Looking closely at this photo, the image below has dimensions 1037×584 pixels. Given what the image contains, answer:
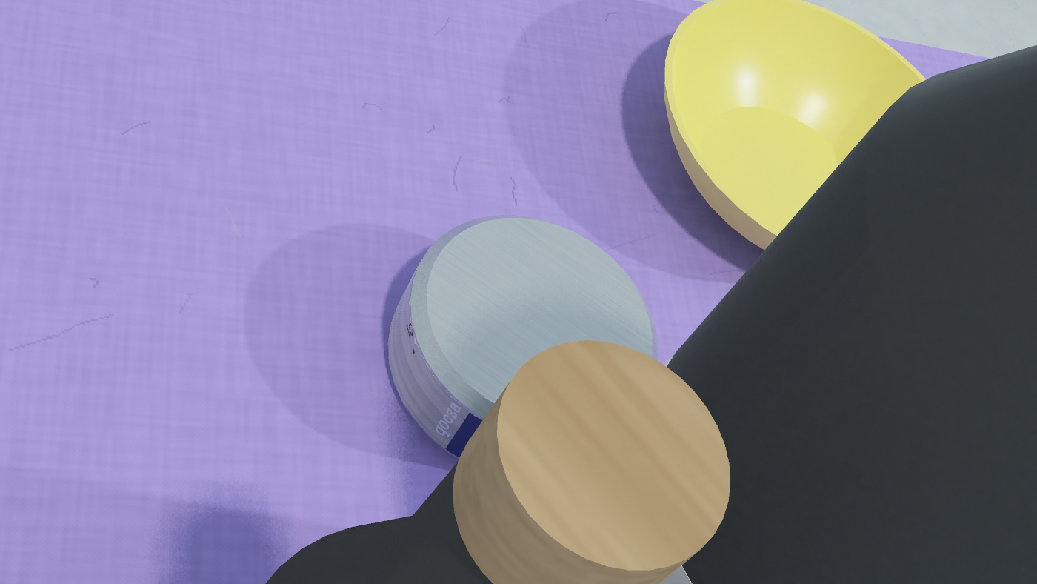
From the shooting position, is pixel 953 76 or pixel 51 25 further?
pixel 51 25

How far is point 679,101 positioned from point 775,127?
57 mm

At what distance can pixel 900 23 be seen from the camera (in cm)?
212.5

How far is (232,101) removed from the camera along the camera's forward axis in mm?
461

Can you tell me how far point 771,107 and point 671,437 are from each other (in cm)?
41.9

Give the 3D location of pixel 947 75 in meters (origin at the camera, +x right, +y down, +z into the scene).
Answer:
(0.068, -0.034, 0.205)

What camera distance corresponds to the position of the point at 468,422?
392 millimetres

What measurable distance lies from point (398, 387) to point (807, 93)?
0.247 meters

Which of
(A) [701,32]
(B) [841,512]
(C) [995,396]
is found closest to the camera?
(C) [995,396]

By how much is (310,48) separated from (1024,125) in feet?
1.151

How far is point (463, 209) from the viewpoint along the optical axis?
1.544 feet

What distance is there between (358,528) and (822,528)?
0.259 feet

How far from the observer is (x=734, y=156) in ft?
1.742

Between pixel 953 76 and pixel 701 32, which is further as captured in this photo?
pixel 701 32

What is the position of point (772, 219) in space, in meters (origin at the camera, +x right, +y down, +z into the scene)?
(0.102, -0.029, 0.518)

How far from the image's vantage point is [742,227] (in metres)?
0.476

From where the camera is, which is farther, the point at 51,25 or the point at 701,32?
the point at 701,32

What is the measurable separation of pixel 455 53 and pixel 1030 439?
0.372m

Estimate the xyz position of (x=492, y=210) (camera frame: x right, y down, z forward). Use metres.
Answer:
(-0.009, -0.030, 0.475)

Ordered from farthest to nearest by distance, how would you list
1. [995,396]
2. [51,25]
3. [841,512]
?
1. [51,25]
2. [841,512]
3. [995,396]

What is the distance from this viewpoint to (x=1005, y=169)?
176 mm

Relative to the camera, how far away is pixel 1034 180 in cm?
17.2

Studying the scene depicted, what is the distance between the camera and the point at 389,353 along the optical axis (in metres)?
0.419
